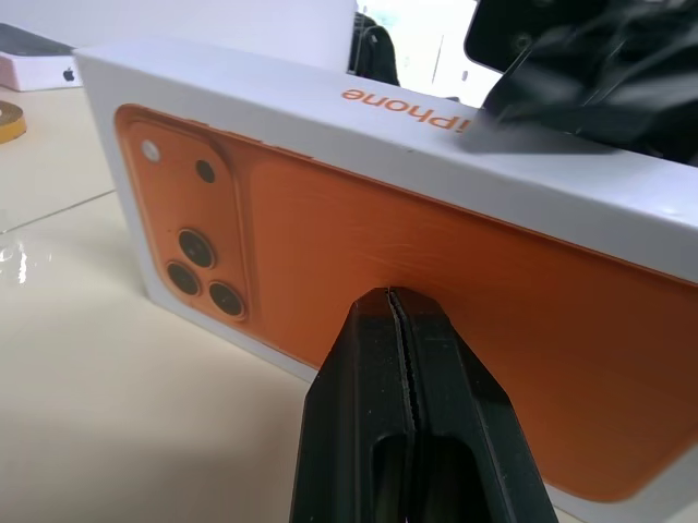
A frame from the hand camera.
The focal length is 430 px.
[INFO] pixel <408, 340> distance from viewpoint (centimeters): 7
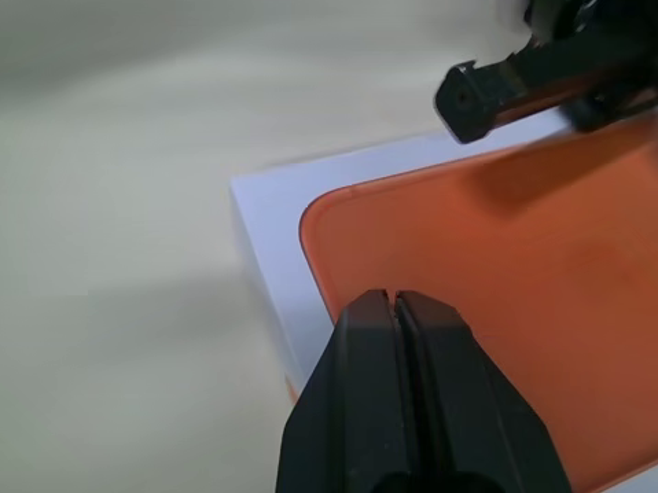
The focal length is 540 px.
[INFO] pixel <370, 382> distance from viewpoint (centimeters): 7
